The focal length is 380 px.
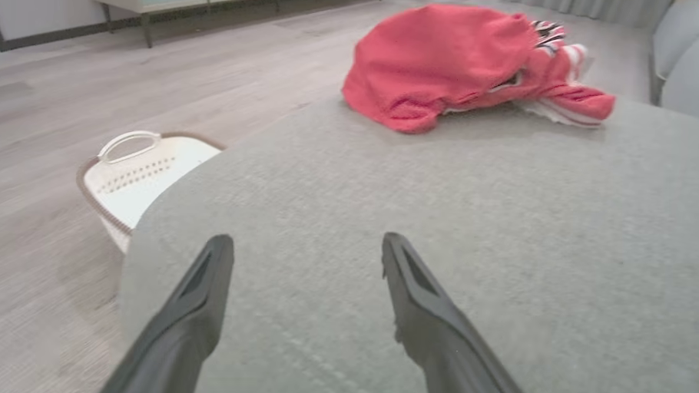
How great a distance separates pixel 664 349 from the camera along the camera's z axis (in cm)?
17.2

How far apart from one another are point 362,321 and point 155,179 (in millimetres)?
689

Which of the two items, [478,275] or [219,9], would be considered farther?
[219,9]

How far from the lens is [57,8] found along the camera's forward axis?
4.738 ft

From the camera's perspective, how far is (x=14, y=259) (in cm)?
59.9

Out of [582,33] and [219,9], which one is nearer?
[219,9]

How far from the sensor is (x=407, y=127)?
0.992 ft

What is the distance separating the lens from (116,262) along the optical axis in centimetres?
62.8

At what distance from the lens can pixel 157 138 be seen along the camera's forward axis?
0.702 metres

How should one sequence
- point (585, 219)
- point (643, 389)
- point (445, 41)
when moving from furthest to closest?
point (445, 41) > point (585, 219) > point (643, 389)

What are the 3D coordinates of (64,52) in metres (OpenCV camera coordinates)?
(-1.161, -0.595, 1.421)

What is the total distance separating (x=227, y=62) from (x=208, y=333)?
1595 millimetres

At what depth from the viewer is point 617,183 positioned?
10.41 inches

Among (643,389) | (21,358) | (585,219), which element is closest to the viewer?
(643,389)

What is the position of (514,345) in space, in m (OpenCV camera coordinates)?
(0.073, 0.067, 0.171)

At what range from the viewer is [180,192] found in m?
0.257

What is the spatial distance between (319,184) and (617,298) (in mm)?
171

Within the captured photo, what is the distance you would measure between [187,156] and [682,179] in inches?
28.06

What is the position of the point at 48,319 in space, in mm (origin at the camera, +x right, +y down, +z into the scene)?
(-472, 193, 524)

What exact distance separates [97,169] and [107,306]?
0.257 meters

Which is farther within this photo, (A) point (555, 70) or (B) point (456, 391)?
(A) point (555, 70)

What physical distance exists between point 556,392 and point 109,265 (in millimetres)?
695

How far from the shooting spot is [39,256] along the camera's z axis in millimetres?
614
